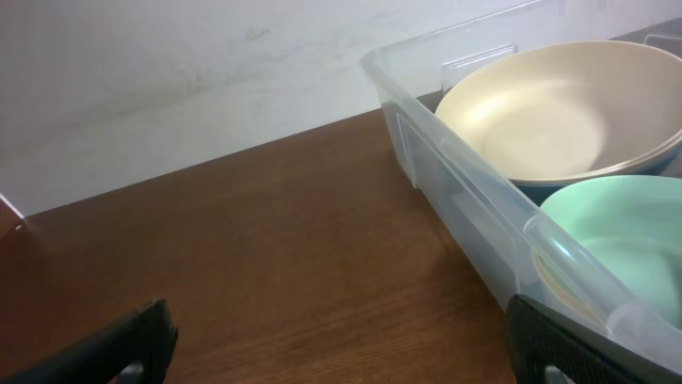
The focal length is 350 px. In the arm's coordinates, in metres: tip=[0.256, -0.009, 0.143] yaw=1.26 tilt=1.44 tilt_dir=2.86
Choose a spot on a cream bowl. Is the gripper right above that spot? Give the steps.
Cream bowl: pixel (544, 118)
Where the gripper would land: below the image
Error right in the image ≈ 0.197 m
Error up in the image ≈ 0.292 m
Image right, in the arm's axes = (cos(yaw), sin(yaw)) = (cos(1.26), sin(1.26)) = (0.306, 0.952)
Image up, in the arm's axes = (-sin(yaw), cos(yaw)) = (-0.952, 0.306)
Move = error right * image right + error up * image up = 0.197 * (0.306, 0.952) + 0.292 * (-0.952, 0.306) = (-0.218, 0.277) m
Goal = tip + move = (0.256, -0.009) + (-0.218, 0.277) = (0.038, 0.268) m
Length of the move = sqrt((-0.218)^2 + 0.277^2) = 0.352 m
Lined up (within 0.02 m)? 0.352 >= 0.02, so no
